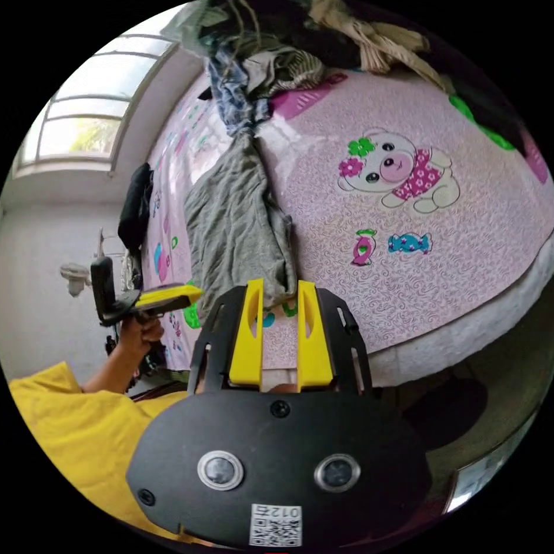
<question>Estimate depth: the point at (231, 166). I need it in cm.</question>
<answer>27.4</answer>
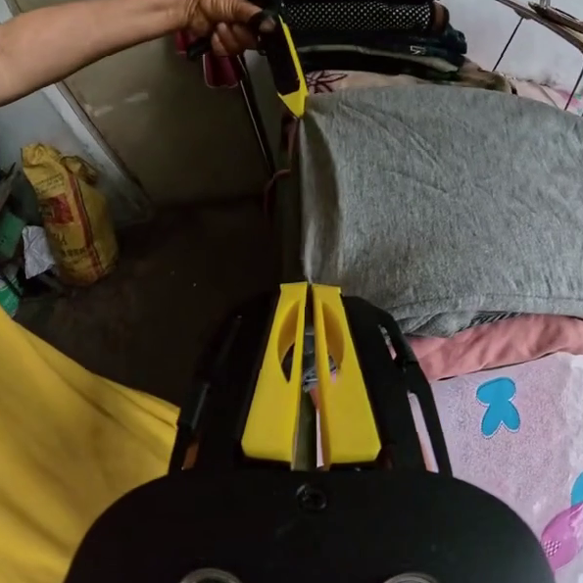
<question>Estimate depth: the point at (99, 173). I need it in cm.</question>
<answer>103.5</answer>
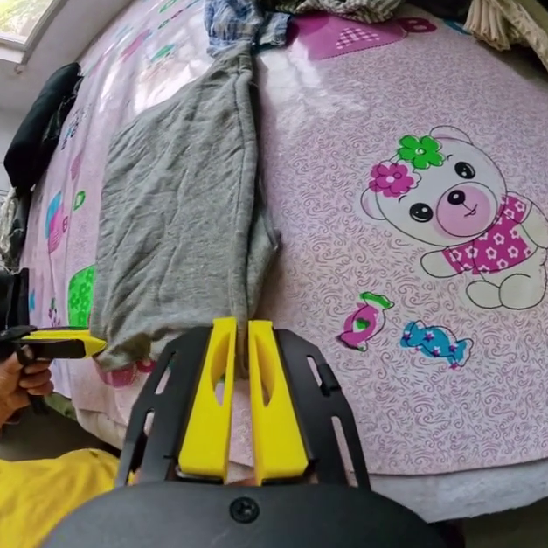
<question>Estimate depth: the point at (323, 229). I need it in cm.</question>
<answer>18.5</answer>
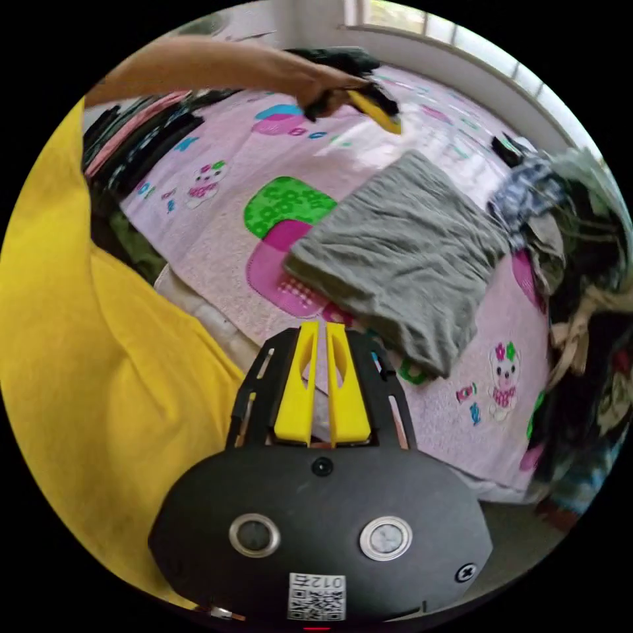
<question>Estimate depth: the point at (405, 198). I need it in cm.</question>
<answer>24.0</answer>
